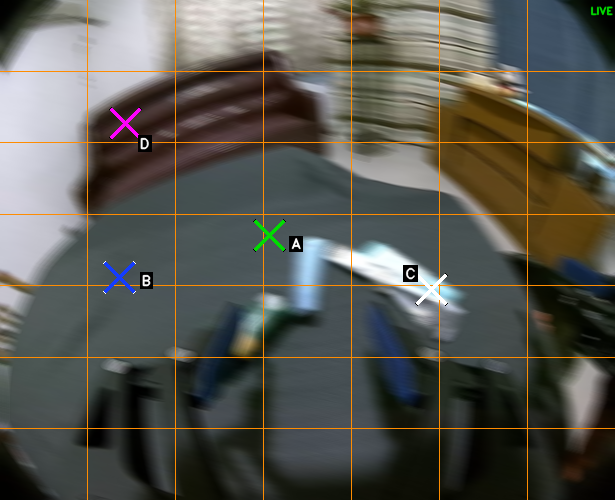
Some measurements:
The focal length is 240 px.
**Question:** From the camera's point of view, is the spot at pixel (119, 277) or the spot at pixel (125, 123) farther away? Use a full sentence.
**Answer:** Comparing the spot at pixel (119, 277) and the spot at pixel (125, 123), the more distant object is the spot at pixel (125, 123).

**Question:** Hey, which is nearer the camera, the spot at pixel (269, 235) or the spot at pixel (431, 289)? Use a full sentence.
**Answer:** Depth-wise, of the spot at pixel (269, 235) and the spot at pixel (431, 289), the nearer is the spot at pixel (431, 289).

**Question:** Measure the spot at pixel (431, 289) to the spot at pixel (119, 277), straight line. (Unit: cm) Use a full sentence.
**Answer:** The real-world distance between the spot at pixel (431, 289) and the spot at pixel (119, 277) is approximately 31 cm.

